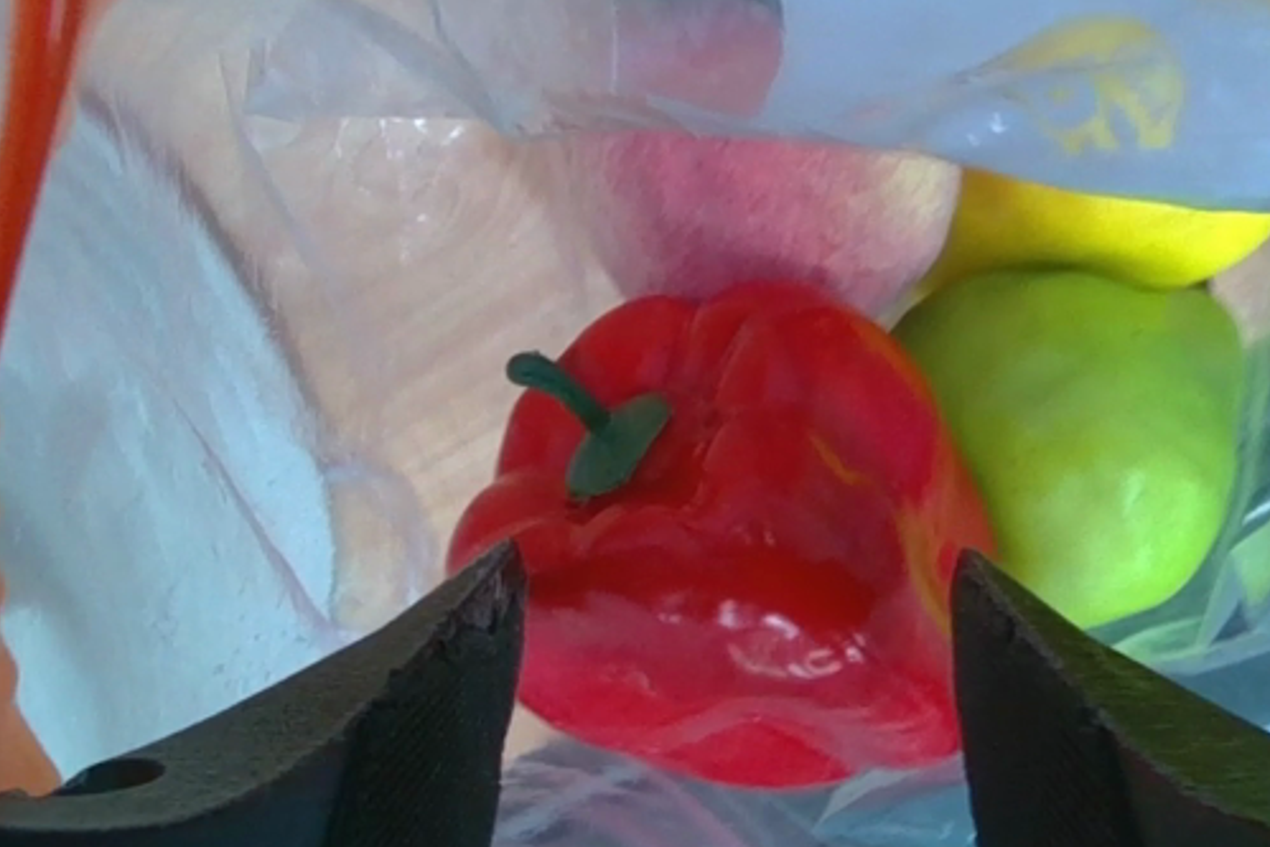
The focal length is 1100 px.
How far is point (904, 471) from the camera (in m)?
0.16
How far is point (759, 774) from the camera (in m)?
0.16
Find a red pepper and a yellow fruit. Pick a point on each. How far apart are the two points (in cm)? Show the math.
Red pepper: at (731, 494), depth ≈ 14.7 cm
Yellow fruit: at (1100, 227), depth ≈ 21.2 cm
Gap across the image ≈ 8.5 cm
Depth gap = 21.2 − 14.7 = 6.5 cm
Total distance = √(gap across the image² + depth gap²) = √(8.5² + 6.5²) = 10.7 cm
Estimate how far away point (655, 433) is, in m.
0.16
